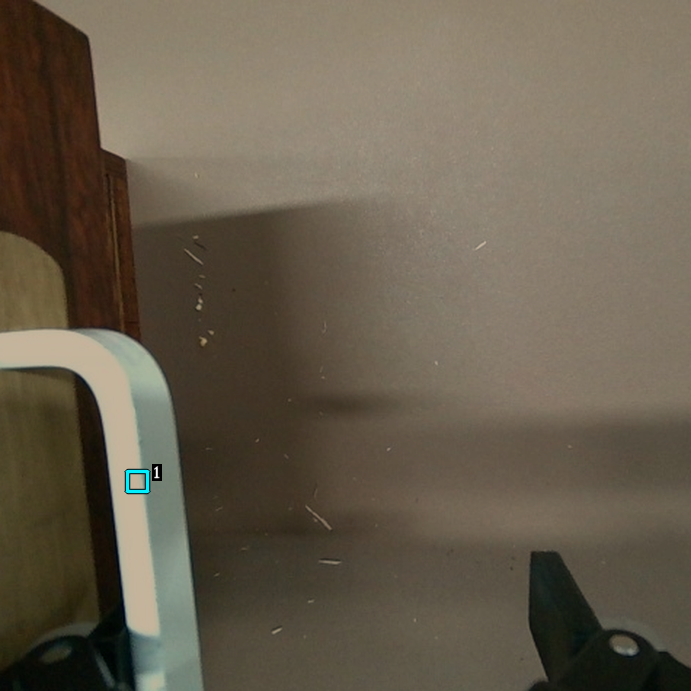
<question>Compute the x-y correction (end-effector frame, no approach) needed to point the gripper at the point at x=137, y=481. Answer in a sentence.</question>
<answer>In the wrist camera view, aligning the jaws with the point at x=137, y=481 takes a move of 0.040 m to the left and 0.043 m up.</answer>
